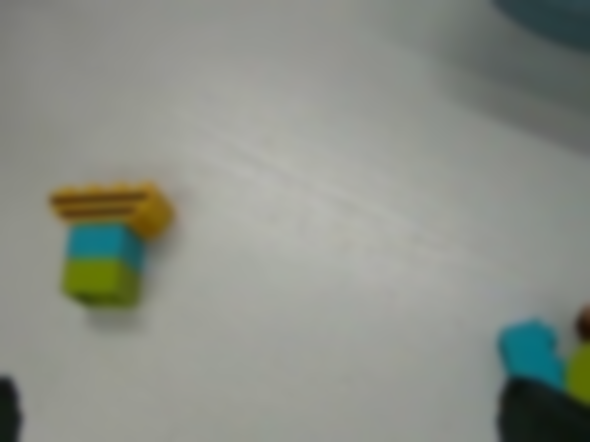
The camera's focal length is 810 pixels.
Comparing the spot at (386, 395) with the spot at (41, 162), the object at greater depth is the spot at (41, 162).
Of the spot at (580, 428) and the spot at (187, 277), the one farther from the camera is the spot at (187, 277).
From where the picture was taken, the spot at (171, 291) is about 17.4 in away.
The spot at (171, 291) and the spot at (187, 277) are 0.5 in apart.
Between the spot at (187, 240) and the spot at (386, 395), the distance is 5.5 in.
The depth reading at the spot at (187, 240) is 17.7 in.
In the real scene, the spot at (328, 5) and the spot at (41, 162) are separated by 7.7 in, point to point.
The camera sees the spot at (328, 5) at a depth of 19.1 in.
